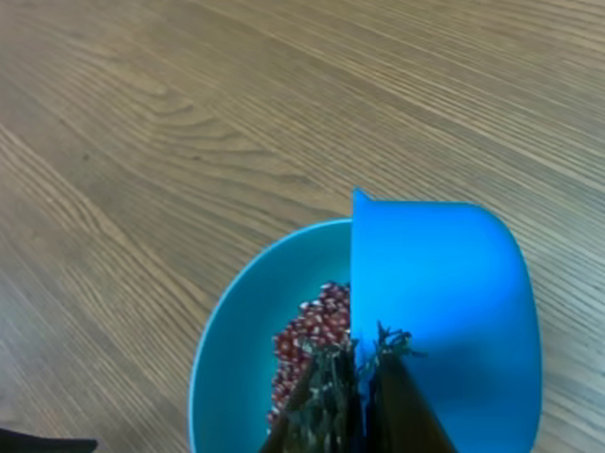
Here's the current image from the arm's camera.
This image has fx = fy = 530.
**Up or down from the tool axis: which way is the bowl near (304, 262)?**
down

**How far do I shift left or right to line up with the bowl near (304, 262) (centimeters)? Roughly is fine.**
left 4 centimeters

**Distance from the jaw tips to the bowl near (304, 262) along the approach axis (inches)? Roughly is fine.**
about 7 inches

